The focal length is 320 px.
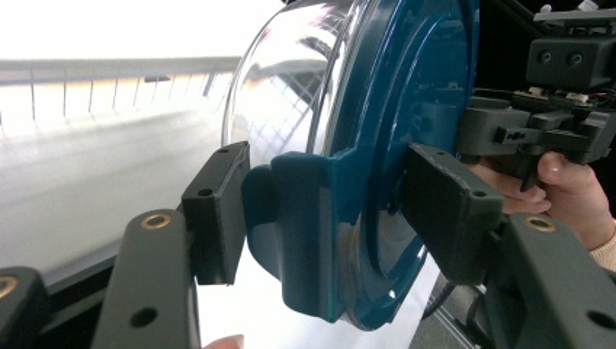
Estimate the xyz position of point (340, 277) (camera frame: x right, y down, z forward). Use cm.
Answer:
(0.9, 3.0, 9.1)

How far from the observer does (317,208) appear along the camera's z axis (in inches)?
3.32

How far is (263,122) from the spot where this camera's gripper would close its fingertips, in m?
0.029

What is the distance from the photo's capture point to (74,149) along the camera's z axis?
12.44 inches

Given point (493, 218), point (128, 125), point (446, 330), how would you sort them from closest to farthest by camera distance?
point (493, 218)
point (128, 125)
point (446, 330)

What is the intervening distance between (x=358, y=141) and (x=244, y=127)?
62 mm

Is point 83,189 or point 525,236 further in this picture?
point 83,189

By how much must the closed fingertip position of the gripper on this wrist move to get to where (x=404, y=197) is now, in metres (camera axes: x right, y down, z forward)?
(0.030, 0.013, 0.004)

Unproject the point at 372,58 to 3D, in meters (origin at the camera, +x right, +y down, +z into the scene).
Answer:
(0.017, -0.031, 0.085)

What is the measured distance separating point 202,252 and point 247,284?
27.5 cm

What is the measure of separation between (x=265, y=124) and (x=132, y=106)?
0.344 meters

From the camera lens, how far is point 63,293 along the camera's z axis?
65 mm

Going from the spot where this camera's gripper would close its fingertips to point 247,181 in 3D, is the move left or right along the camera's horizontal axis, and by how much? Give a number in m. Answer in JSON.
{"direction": "left", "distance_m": 0.023}

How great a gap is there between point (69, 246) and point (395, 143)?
0.938 ft

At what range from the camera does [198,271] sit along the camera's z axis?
3.17 inches

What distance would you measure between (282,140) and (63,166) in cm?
29.6

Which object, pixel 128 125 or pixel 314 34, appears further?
pixel 128 125

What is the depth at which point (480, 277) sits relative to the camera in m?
0.083

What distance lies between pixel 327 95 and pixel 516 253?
2.42 inches

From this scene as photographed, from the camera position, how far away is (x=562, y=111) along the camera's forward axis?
0.201 m

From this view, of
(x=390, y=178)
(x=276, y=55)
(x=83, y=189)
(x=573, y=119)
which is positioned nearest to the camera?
(x=390, y=178)

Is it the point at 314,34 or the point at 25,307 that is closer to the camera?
the point at 25,307

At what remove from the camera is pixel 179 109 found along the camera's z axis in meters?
0.427

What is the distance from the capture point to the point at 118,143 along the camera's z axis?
0.346m

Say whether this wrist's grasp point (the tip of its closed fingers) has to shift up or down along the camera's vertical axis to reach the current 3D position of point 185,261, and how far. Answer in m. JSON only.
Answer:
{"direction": "down", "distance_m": 0.022}

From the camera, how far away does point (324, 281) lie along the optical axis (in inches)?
3.51

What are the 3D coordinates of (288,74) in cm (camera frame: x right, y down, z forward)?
(-0.7, -3.5, 11.1)
